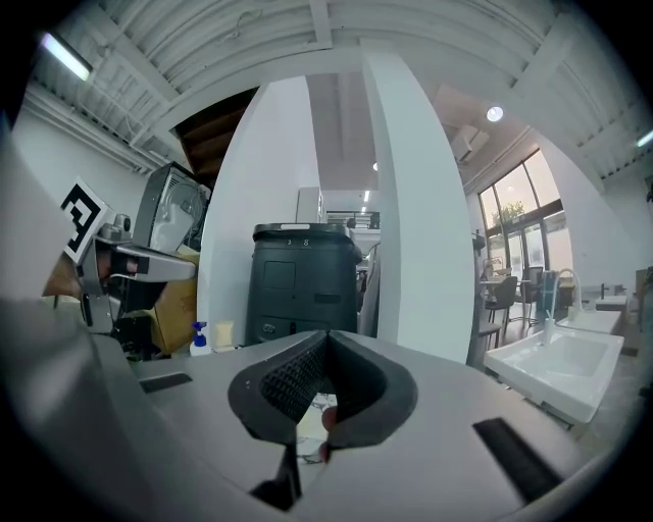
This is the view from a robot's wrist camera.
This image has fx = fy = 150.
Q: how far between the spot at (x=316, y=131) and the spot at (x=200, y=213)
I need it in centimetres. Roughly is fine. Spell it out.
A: Three hundred eighty-four centimetres
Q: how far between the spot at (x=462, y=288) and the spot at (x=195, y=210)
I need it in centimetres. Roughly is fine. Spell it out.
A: Two hundred five centimetres
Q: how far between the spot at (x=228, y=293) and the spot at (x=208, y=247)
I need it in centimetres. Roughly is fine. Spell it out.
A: Twenty-seven centimetres
